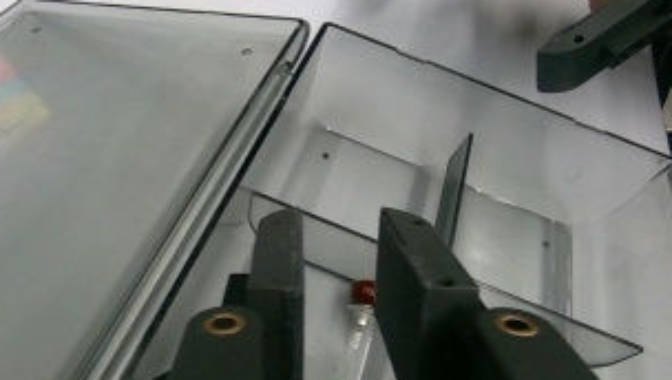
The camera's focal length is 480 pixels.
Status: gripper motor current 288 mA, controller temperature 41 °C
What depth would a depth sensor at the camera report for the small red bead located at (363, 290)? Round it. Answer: 15 cm
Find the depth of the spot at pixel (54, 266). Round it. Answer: 14 cm
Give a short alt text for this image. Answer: Gripper over an open clear divided box
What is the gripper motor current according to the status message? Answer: The gripper motor current is 288 mA.
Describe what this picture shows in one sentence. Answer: Two dark gripper fingers reach over an open clear plastic box with dividers, where a small red object sits on a pale stem, on a whitish surface.
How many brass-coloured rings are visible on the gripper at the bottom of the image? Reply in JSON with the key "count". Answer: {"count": 2}
